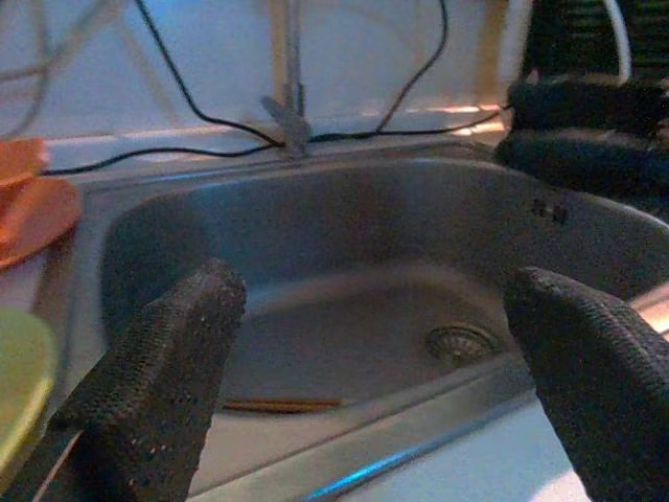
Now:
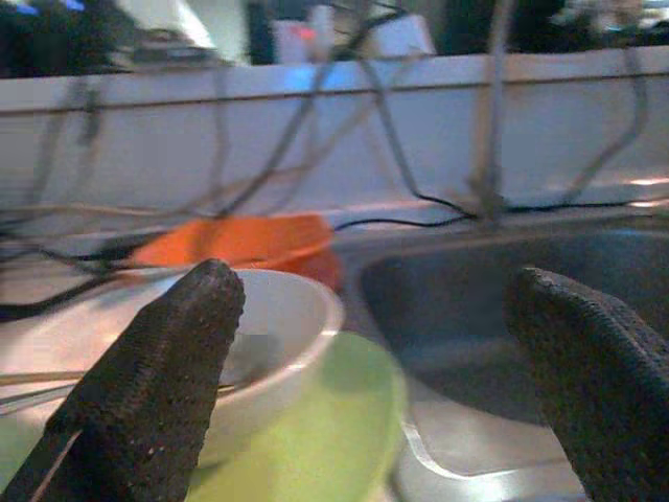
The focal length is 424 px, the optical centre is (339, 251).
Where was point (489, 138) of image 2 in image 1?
[283, 50]
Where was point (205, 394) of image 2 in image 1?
on the gripper
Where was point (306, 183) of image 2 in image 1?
[44, 100]
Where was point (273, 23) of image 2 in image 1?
out of view
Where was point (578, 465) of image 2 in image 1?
on the gripper
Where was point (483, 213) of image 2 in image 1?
[289, 141]
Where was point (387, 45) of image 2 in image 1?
out of view
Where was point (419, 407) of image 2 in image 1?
hidden
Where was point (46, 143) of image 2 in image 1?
out of view
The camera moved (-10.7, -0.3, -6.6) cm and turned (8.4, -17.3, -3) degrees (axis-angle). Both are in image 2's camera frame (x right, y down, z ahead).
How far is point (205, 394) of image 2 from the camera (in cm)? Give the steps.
Same point in image 1: it moves with the camera, so can't triangulate
Estimated depth ≈ 8.2 cm
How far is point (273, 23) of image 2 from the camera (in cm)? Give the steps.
Same point in image 1: out of view, so can't triangulate
Estimated depth ≈ 57.7 cm
